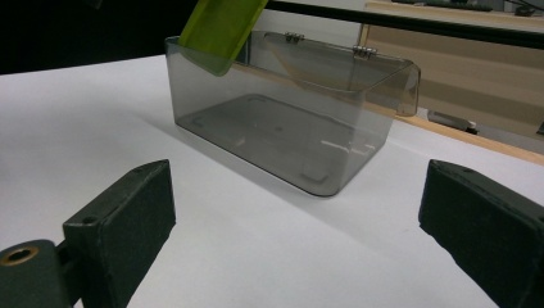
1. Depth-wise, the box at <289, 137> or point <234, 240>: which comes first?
Point <234, 240>, by the look of it.
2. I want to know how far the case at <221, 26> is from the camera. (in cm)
Looks like 32.9 cm.
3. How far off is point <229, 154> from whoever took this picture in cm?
Estimated at 29.2 cm.
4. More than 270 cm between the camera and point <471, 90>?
nope
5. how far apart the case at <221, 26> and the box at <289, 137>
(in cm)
Roughly 18.1 cm.
